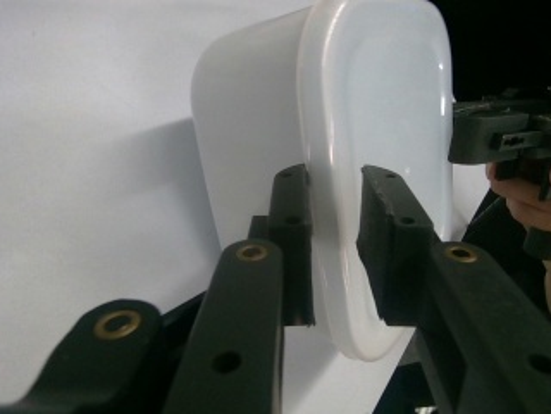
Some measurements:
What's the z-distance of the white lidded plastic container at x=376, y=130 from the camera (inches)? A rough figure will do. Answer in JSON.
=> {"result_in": 6}
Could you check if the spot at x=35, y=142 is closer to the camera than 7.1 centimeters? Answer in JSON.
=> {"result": false}
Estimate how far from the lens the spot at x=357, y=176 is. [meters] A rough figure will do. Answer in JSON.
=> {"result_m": 0.12}
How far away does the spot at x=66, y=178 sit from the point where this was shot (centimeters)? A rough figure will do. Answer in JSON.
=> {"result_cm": 14}
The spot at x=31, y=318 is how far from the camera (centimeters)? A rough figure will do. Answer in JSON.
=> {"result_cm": 12}
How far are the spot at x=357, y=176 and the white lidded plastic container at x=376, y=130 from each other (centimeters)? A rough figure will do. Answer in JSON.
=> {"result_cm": 3}
